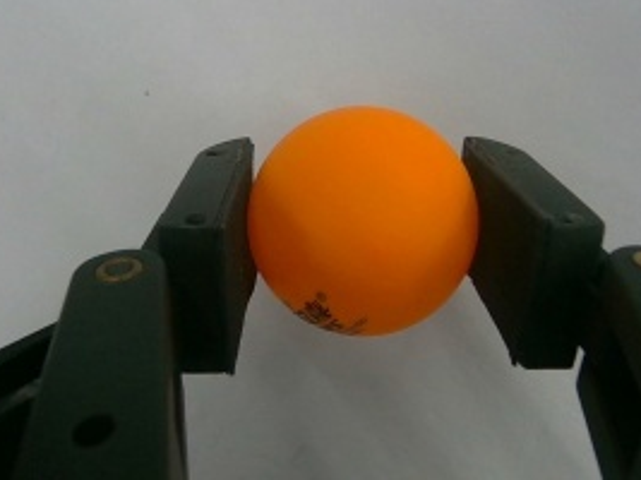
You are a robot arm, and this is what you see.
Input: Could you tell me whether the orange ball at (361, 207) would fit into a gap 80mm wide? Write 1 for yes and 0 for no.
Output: 1
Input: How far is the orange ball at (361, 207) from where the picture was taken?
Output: Depth: 3.4in.
